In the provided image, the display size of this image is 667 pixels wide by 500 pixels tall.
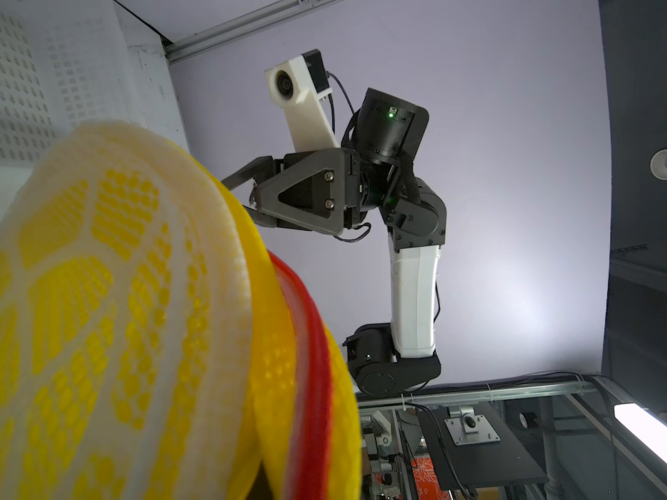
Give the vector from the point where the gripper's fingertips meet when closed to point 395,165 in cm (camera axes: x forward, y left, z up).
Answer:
(22.0, -7.5, 13.7)

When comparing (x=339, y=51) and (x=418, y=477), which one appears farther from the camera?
(x=339, y=51)

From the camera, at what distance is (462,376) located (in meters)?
0.830

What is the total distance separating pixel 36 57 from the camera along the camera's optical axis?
335 mm

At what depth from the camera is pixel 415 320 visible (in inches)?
15.72

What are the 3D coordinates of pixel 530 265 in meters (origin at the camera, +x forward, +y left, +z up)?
(0.743, -0.481, -0.034)

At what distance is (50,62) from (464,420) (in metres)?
1.151

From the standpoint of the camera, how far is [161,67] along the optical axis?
0.621 m

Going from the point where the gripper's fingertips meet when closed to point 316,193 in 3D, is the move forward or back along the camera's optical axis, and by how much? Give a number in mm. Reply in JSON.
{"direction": "forward", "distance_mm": 136}

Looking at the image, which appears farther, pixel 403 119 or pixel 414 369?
pixel 414 369

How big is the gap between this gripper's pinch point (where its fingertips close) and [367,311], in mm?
723

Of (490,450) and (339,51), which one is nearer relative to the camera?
(339,51)

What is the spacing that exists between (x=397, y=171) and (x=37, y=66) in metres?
0.486

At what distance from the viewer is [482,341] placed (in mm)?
801

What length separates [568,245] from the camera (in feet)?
2.376

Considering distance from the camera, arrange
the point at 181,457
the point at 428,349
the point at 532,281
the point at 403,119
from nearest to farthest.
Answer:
the point at 181,457, the point at 403,119, the point at 428,349, the point at 532,281

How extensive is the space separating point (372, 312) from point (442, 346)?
211 mm

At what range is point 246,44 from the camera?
68.9cm

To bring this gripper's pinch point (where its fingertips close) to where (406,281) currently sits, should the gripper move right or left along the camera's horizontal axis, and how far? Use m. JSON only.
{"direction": "right", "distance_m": 0.100}

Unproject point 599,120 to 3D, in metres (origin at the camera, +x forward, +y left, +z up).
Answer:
(0.664, -0.572, 0.265)

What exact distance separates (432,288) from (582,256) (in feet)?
1.894

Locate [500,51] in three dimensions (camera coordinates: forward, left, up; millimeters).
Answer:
(656, -368, 413)

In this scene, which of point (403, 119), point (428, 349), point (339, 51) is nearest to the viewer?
point (403, 119)

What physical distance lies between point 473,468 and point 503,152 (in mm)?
719

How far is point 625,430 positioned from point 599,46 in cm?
76.5

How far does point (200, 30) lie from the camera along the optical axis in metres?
0.666

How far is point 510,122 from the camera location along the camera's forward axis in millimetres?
682
